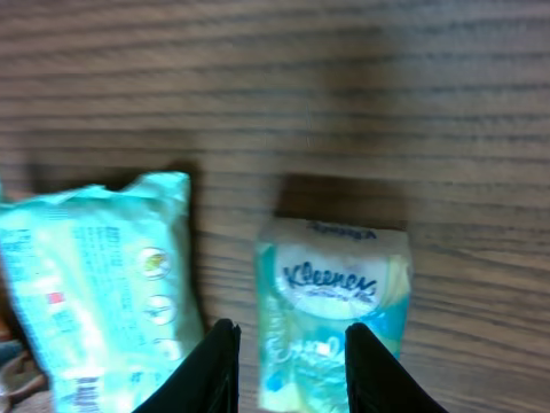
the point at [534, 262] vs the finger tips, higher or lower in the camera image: Higher.
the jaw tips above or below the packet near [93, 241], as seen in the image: Below.
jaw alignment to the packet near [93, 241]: Left: 7.4 cm, up: 0.6 cm.
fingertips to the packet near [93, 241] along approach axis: 4.0 cm.
